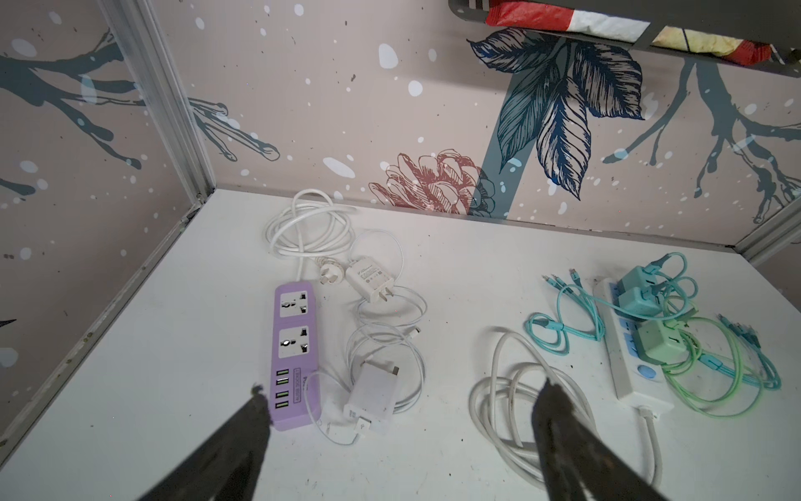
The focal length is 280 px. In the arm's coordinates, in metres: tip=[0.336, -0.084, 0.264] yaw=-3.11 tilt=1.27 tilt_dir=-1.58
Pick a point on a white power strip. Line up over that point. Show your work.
White power strip: at (641, 385)
Where the gripper would land: below the picture
Offset right in the picture ≈ 0.342 m
Offset up in the picture ≈ 0.105 m
Picture right, in the arm's axes = (cos(yaw), sin(yaw)) = (cos(-3.11), sin(-3.11)) = (-1.000, -0.032)
Picture up, in the arm's axes = (-sin(yaw), cos(yaw)) = (0.032, -1.000)
Move = offset right × picture right + offset up × picture up = 0.342 × (-1.000, -0.032) + 0.105 × (0.032, -1.000) = (-0.339, -0.116) m
New position = tip + move = (0.336, -0.084) + (-0.339, -0.116) = (-0.003, -0.200) m
Length of the move = √((-0.339)² + (-0.116)²) = 0.358 m
Lined up before the move (within 0.02 m)? 0.358 ≥ 0.02, so no
